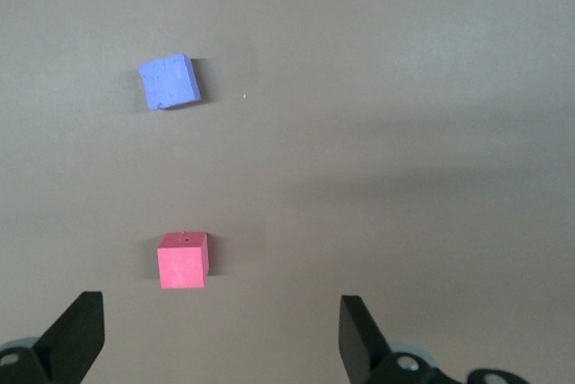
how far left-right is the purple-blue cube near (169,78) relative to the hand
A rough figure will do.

Left 3in

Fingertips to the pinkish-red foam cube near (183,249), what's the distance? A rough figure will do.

Roughly 15in

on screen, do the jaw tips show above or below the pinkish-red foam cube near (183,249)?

Below

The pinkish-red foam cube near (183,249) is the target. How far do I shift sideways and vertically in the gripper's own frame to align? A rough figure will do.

Left 3in, then down 3in

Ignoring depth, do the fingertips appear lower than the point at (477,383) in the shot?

No

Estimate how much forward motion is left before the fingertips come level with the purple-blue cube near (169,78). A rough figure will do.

Roughly 14in

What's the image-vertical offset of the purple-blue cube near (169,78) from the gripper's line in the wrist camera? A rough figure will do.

Up 6in

